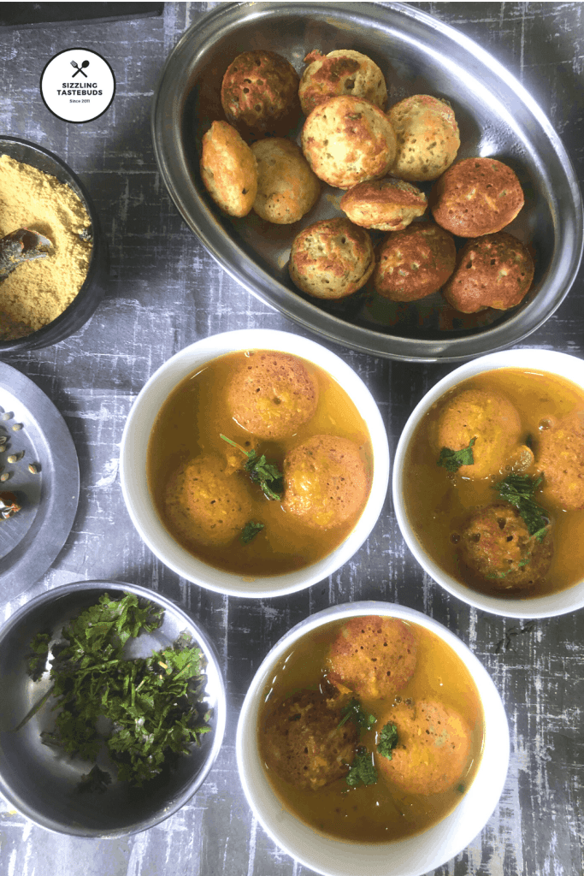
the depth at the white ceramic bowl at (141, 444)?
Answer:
31.9 cm
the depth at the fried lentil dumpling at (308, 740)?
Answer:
31.9 cm
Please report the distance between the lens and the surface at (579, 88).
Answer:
36.1 cm
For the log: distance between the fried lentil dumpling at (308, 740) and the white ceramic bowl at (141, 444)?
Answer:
15.7 cm
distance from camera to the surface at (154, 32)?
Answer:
37.4 cm
